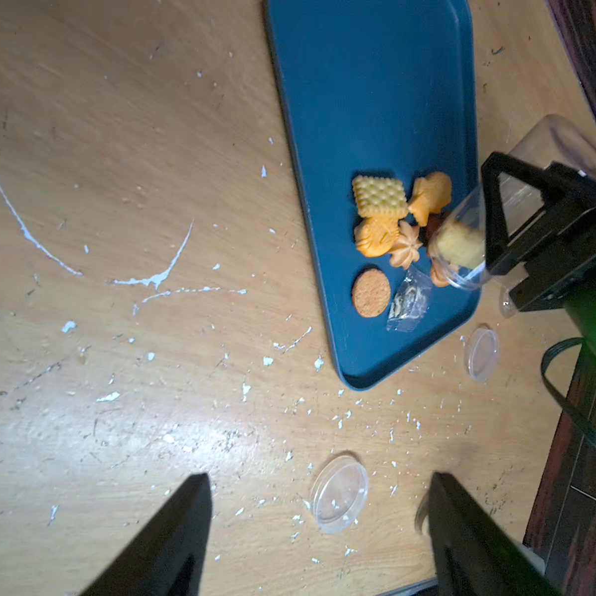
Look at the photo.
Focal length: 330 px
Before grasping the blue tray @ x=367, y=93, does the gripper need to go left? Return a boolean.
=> false
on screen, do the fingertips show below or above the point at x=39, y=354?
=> below
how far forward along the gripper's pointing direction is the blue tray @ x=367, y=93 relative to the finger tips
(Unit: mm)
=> around 253 millimetres
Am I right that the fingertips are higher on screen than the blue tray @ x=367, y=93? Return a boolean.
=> false
